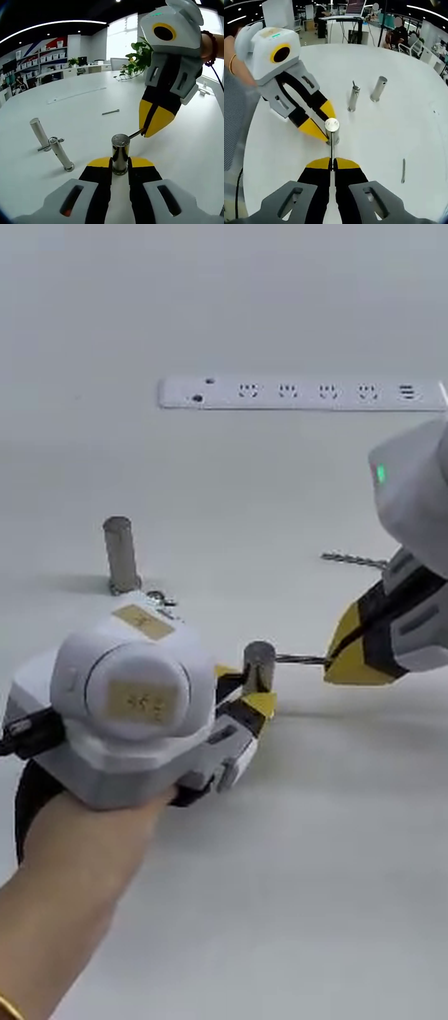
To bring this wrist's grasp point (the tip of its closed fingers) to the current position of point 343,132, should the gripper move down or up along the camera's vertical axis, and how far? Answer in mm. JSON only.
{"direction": "up", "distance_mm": 24}

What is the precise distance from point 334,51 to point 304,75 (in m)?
0.336

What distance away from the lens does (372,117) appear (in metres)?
0.210

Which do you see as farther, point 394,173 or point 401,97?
point 401,97

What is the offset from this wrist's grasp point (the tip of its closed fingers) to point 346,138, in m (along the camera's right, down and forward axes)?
(0.028, -0.015, 0.059)

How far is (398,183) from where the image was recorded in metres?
0.129

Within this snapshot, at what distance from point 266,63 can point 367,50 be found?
0.499m

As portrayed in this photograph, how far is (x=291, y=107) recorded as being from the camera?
0.125 meters

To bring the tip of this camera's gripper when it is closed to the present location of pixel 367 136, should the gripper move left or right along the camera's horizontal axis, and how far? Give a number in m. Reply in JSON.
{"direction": "right", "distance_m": 0.068}

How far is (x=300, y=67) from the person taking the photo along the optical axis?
0.140 metres

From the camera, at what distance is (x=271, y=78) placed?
111 mm

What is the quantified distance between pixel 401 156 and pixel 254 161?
1.034 ft

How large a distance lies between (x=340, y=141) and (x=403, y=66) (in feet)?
1.581

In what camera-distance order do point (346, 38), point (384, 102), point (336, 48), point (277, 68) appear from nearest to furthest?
point (277, 68), point (384, 102), point (336, 48), point (346, 38)

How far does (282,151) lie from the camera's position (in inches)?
6.32

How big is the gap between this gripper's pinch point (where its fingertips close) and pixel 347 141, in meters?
0.063

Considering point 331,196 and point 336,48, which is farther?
point 336,48

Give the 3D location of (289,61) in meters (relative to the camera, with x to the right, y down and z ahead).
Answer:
(-0.062, -0.070, 0.112)

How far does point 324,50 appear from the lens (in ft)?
1.313

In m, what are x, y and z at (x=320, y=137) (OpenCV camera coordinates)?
(-0.022, 0.036, 0.138)

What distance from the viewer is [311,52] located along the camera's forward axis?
0.391m

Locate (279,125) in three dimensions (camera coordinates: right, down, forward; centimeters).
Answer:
(-12.4, 2.9, 19.1)

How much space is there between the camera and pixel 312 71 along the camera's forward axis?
0.298 m

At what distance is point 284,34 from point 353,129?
191 mm

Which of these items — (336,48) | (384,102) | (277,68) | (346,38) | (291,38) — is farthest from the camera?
(346,38)

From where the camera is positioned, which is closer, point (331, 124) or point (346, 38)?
point (331, 124)

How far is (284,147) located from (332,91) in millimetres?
176
